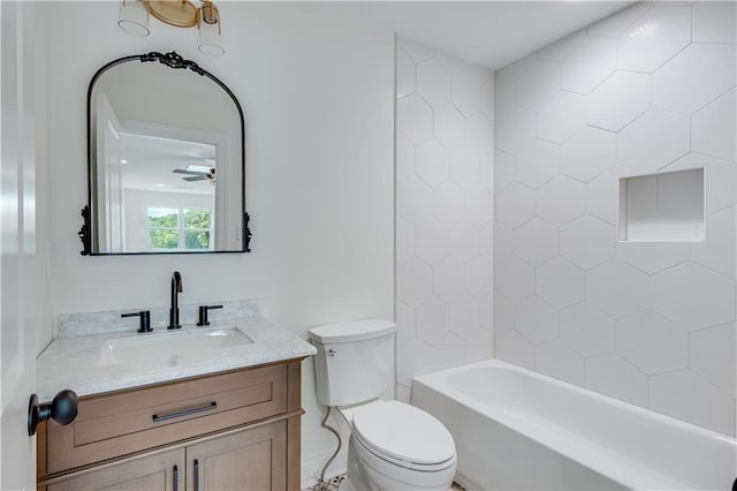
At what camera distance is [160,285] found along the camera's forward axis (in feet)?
5.37

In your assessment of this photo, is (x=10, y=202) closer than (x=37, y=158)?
Yes

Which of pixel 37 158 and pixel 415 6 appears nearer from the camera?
pixel 37 158

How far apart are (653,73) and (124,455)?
8.65ft

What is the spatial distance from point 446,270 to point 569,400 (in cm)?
101

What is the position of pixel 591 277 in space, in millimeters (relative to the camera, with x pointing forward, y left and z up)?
(2131, -1235, -175)

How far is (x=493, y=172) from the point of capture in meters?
2.70

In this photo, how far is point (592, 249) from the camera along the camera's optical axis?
83.6 inches

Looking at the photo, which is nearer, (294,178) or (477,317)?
(294,178)

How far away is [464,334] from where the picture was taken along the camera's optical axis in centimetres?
256

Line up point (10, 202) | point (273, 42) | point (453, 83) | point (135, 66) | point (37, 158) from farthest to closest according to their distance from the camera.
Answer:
1. point (453, 83)
2. point (273, 42)
3. point (135, 66)
4. point (37, 158)
5. point (10, 202)

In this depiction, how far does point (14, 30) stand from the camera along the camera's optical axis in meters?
0.57

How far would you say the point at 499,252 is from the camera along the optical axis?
8.74ft

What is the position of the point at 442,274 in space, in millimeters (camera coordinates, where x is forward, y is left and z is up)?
(2453, -474, -187)

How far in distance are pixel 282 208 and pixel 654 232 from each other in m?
1.88

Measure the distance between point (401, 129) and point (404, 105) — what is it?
0.15m

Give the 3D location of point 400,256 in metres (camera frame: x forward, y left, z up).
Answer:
(2.28, -0.19, -0.06)

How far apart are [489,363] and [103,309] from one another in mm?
2235

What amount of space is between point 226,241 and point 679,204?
7.10 ft

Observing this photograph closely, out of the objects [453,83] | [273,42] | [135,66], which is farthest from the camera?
[453,83]

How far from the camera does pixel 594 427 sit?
2053mm

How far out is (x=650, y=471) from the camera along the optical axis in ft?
5.92

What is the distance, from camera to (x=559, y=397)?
2.24 meters
